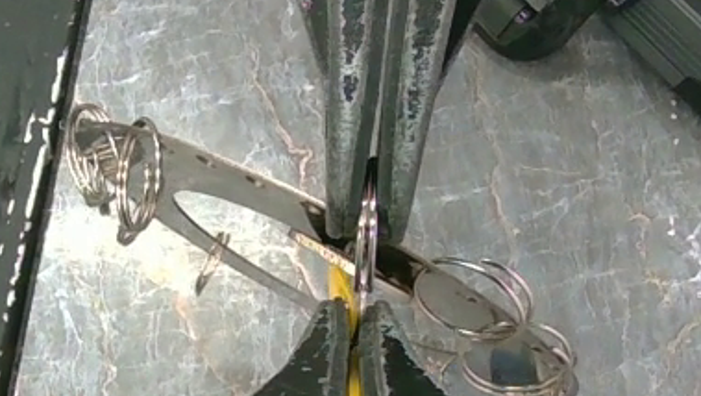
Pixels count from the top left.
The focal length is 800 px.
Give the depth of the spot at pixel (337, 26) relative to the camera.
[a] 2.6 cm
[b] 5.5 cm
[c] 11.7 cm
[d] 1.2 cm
[c] 11.7 cm
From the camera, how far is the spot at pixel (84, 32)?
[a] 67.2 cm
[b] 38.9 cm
[b] 38.9 cm
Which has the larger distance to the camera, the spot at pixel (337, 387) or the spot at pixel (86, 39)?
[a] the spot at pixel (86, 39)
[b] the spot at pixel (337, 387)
[a] the spot at pixel (86, 39)
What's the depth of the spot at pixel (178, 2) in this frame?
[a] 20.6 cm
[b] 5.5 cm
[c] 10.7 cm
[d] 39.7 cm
[d] 39.7 cm
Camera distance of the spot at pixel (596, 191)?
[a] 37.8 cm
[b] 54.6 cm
[a] 37.8 cm
